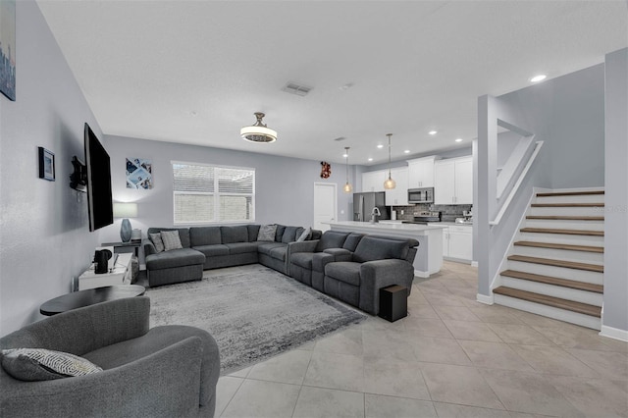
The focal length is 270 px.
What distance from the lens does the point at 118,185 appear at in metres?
5.17

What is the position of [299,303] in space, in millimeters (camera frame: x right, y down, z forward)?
(-184, 1227, 3438)

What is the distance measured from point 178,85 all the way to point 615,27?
423cm

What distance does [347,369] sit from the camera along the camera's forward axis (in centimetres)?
206

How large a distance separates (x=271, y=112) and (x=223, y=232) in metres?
3.26

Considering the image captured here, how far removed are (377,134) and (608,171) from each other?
3.36m

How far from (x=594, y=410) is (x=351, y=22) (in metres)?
3.11

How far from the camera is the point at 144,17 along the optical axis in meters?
2.01

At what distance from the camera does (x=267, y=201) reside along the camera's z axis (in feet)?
23.3

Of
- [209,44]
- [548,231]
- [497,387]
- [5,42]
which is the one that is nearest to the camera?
[5,42]

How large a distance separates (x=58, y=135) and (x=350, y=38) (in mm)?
2655

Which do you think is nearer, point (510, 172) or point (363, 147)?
point (510, 172)

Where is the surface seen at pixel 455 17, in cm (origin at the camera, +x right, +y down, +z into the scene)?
(110, -149, 207)

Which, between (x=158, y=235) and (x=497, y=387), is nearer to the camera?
(x=497, y=387)

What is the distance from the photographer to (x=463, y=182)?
614 centimetres

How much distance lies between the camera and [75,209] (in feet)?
8.96

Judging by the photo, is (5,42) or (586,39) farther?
(586,39)

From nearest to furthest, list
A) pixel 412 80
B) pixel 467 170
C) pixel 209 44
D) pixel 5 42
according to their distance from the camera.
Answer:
pixel 5 42 → pixel 209 44 → pixel 412 80 → pixel 467 170

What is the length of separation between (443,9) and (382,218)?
21.1ft

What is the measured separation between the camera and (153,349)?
1.46m

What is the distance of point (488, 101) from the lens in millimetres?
3467

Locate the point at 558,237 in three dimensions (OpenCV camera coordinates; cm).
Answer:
(347, 41, 376)

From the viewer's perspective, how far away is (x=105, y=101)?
3.55m
